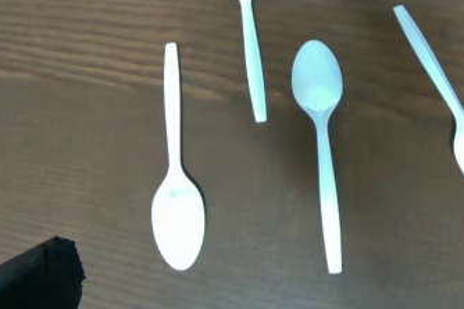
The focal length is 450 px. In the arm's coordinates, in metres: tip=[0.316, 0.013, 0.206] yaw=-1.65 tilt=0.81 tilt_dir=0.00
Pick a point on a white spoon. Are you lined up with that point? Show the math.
White spoon: pixel (177, 208)
Spot straight below the gripper: (310, 267)
Offset right in the image: about -0.093 m
Offset up in the image: about 0.039 m
Image right, in the arm's axes = (cos(yaw), sin(yaw)) = (cos(-1.65), sin(-1.65)) = (-0.079, -0.997)
Image up, in the arm's axes = (-sin(yaw), cos(yaw)) = (0.997, -0.079)
Move = offset right * image right + offset up * image up = -0.093 * (-0.079, -0.997) + 0.039 * (0.997, -0.079) = (0.046, 0.090) m
Goal = tip + move = (0.316, 0.013) + (0.046, 0.090) = (0.362, 0.103) m
Length of the move = sqrt(0.046^2 + 0.090^2) = 0.101 m
Lined up (within 0.02 m)? 0.101 >= 0.02, so no
